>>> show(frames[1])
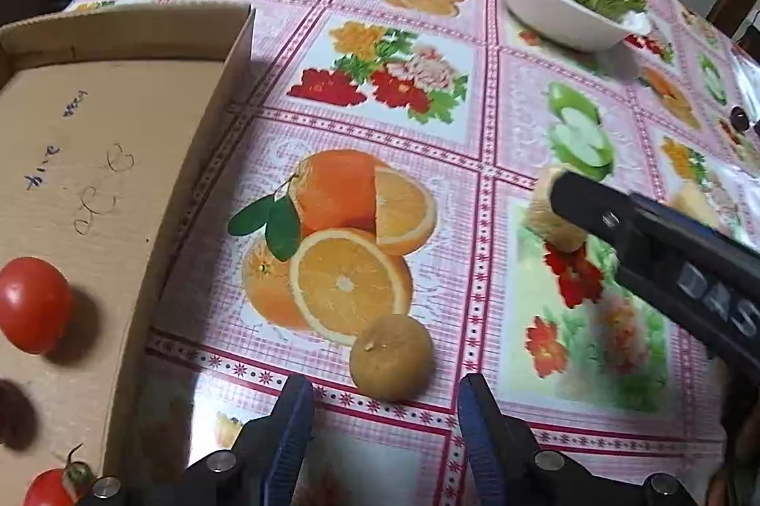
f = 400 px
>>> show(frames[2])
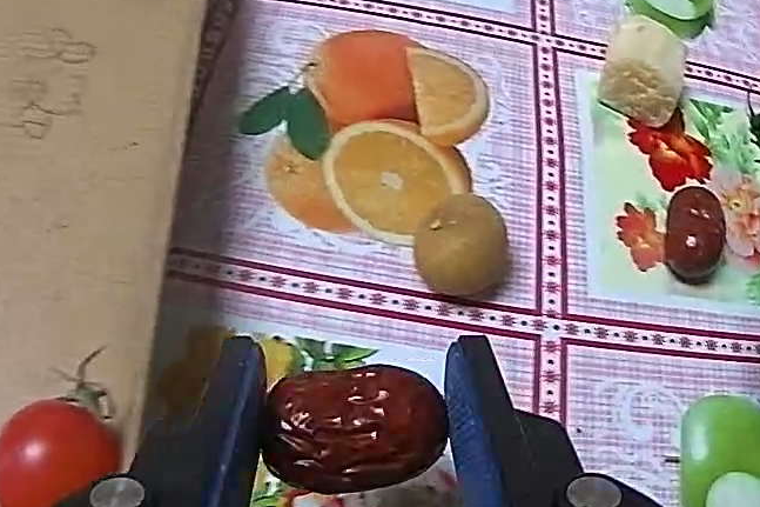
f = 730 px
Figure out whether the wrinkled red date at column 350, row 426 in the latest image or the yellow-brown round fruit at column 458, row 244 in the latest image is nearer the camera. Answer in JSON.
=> {"value": "wrinkled red date"}
